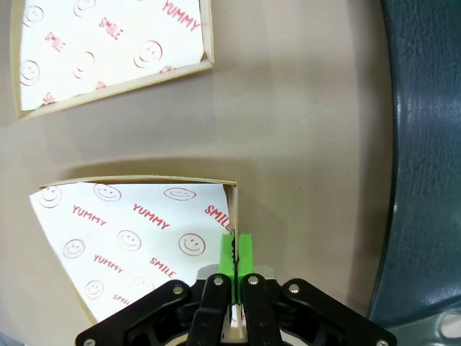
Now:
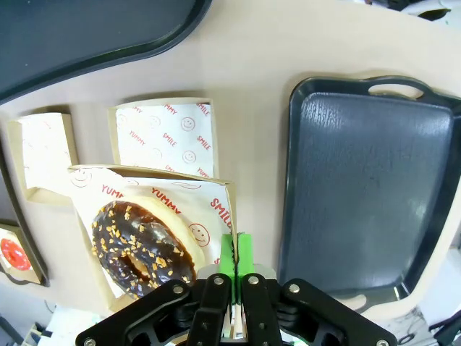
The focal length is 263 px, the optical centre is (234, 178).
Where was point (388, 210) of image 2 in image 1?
out of view
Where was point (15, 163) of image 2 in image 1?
out of view
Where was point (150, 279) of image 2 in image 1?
out of view
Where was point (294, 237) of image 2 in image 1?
[406, 171]
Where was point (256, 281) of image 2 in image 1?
on the gripper
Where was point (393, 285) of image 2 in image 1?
out of view
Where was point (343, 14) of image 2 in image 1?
out of view
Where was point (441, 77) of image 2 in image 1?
out of view
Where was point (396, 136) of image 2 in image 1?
out of view
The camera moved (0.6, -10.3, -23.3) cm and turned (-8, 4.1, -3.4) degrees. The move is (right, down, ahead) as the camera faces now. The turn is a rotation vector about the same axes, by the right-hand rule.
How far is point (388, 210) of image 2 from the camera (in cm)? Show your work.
Same point in image 1: out of view, so can't triangulate
Depth ≈ 34.9 cm
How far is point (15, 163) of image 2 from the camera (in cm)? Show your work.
Same point in image 1: out of view, so can't triangulate
Depth ≈ 32.9 cm
